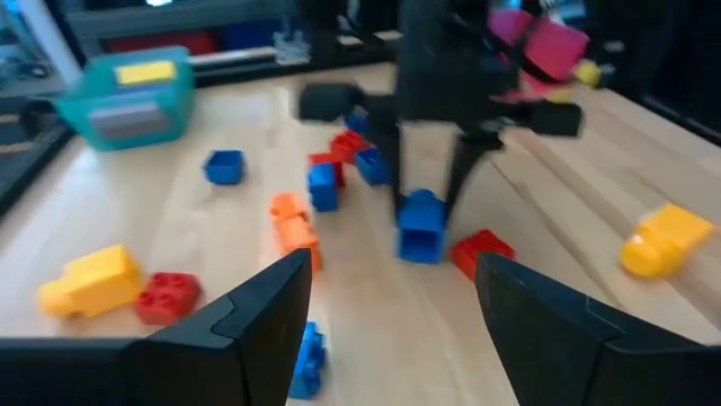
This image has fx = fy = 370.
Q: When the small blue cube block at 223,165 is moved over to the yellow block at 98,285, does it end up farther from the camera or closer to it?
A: closer
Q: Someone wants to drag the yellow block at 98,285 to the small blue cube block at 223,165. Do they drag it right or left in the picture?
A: right
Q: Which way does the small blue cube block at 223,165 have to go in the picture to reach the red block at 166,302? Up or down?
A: down
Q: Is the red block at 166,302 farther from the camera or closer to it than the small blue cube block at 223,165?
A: closer
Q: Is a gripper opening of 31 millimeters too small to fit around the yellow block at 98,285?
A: yes
